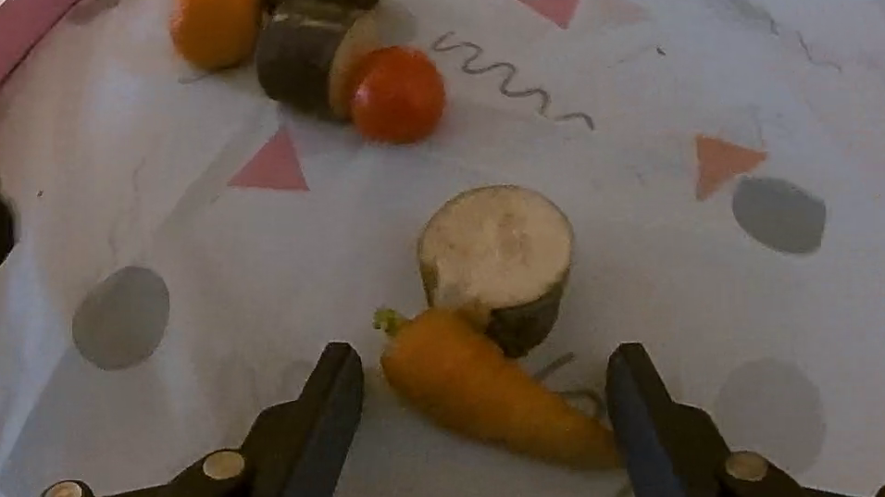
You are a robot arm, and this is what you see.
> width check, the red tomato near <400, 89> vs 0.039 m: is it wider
no
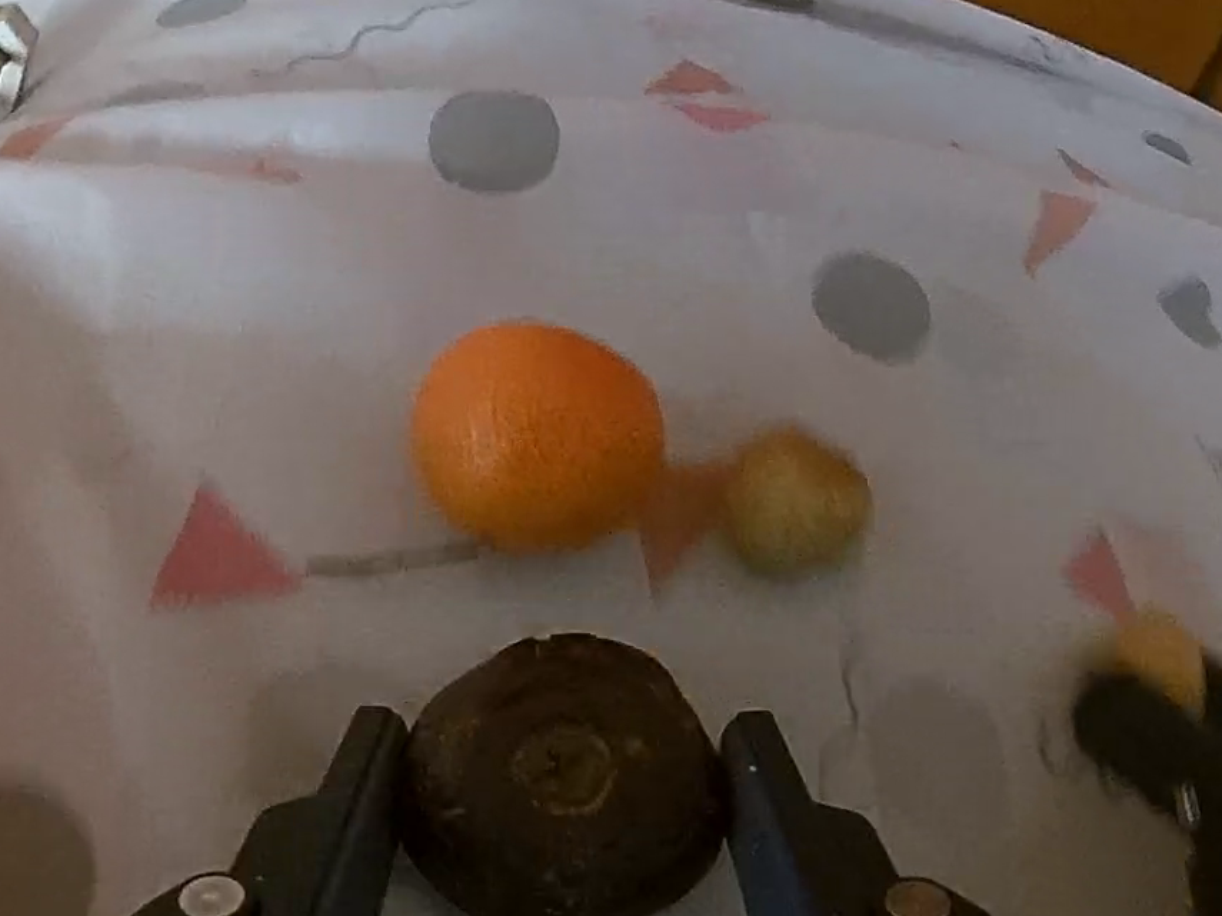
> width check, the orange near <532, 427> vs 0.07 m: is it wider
no
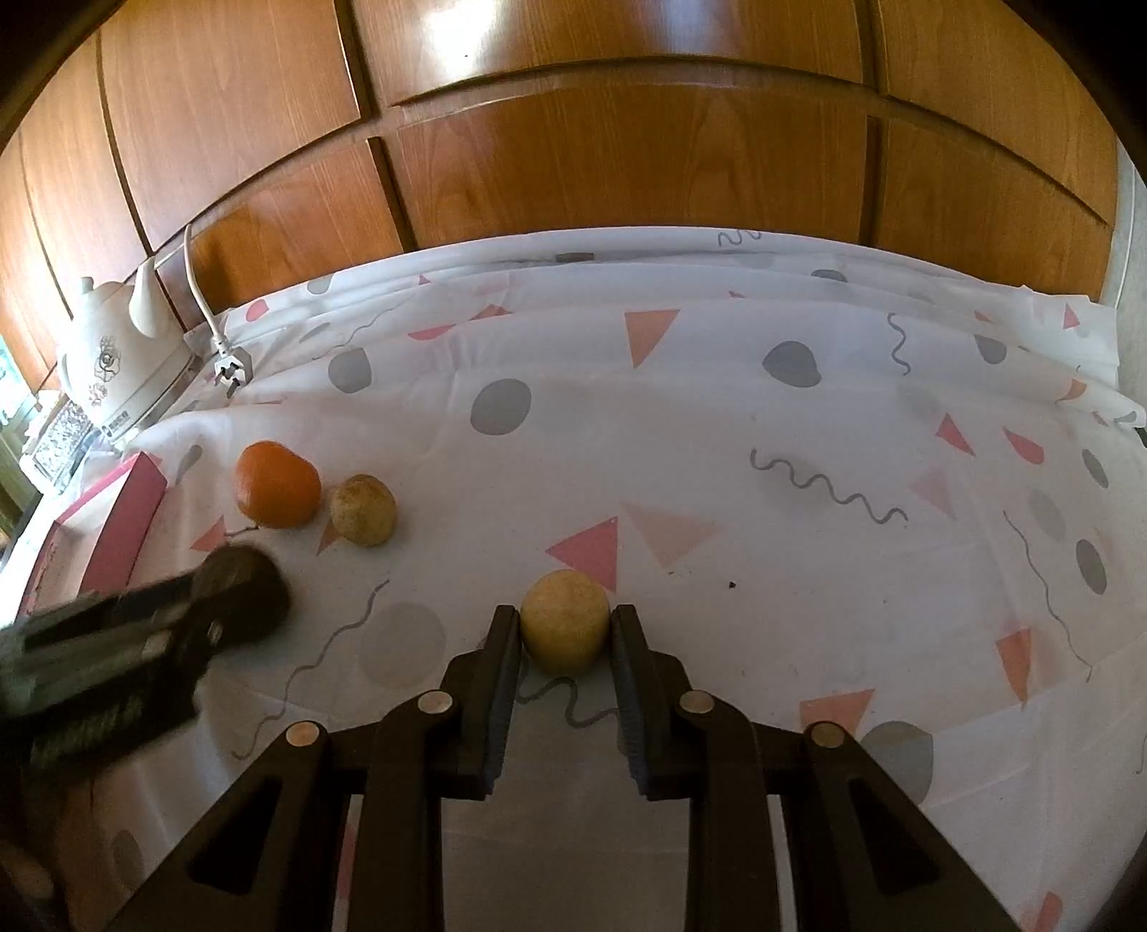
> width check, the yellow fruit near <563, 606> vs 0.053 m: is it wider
no
